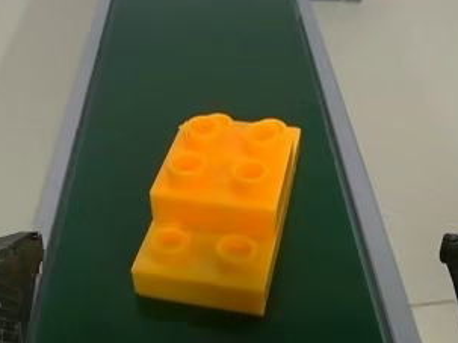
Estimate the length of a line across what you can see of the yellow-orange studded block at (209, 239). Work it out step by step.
True size ≈ 4.4 cm
Opposite edges: (195, 304), (236, 121)
Apparent size = √((236 − 195)² + (304 − 121)²) = 188 px
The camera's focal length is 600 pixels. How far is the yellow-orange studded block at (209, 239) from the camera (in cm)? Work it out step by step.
Distance from the camera = focal length × true size / apparent size = 600 × 4.4 / 188 = 14.0 cm
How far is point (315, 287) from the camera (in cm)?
13.5
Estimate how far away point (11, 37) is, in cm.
40.9
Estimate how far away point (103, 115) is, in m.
0.190
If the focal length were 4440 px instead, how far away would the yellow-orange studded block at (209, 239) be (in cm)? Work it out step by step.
Distance from the camera = focal length × true size / apparent size = 4440 × 4.4 / 188 = 103.9 cm
